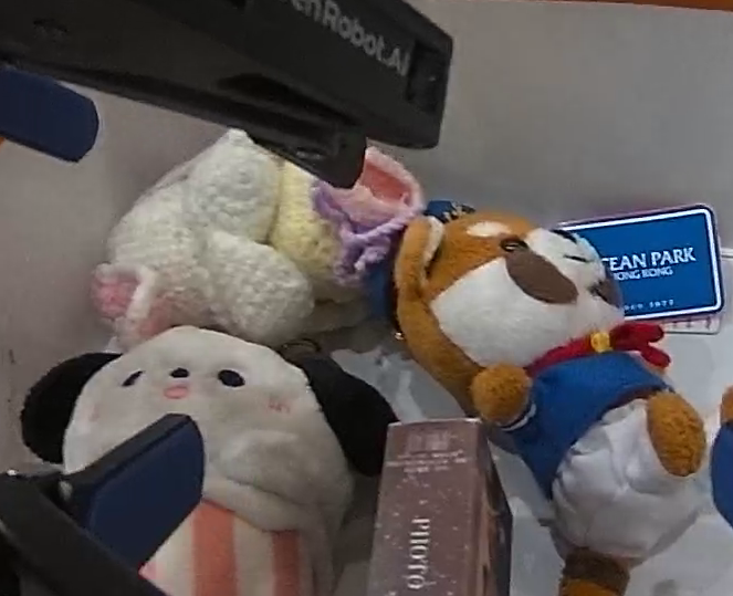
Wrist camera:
Input: Quick one: depth of pixel column 463, row 442? Answer in cm.
Output: ~19.8 cm
Input: I'm trying to figure out if pixel column 300, row 117 or pixel column 3, row 352 is closer to the camera. Which?
Output: pixel column 300, row 117
Input: Which of pixel column 125, row 150 and pixel column 244, row 269 is at the greater distance from the camera?
Output: pixel column 125, row 150
Input: What's the depth of pixel column 505, row 530 in this frame? Answer in cm.
Output: ~22.5 cm
Input: What's the range from the camera to pixel column 335, row 227? Answer in cm.
Output: ~25.6 cm
Input: How far do you reckon pixel column 125, row 150 is from pixel column 300, row 117? Answer in cm.
Output: ~21.7 cm
Input: Estimate the true distance between pixel column 463, row 442 and pixel column 505, row 530. Answer in cm.
Output: ~4.4 cm
